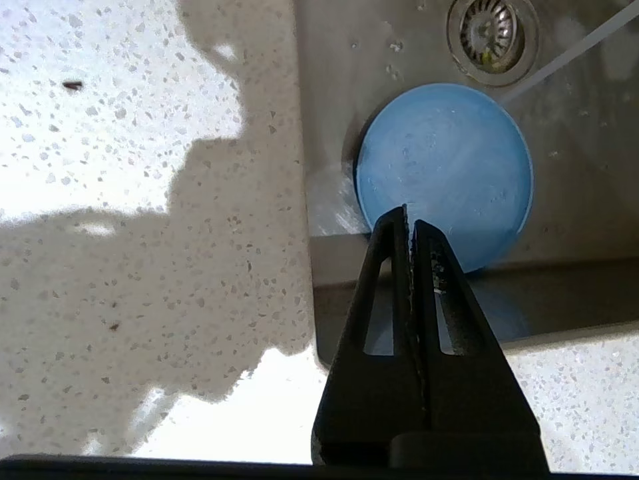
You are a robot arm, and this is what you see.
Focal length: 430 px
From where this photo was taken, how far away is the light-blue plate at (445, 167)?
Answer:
The depth is 45.4 cm.
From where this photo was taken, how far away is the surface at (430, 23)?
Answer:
The depth is 46.8 cm.
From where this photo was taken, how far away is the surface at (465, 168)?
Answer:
The depth is 45.6 cm.
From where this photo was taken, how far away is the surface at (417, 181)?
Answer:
The depth is 45.2 cm.
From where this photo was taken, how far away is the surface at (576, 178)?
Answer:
The depth is 49.3 cm.
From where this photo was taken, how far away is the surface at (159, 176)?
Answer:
The depth is 21.8 cm.
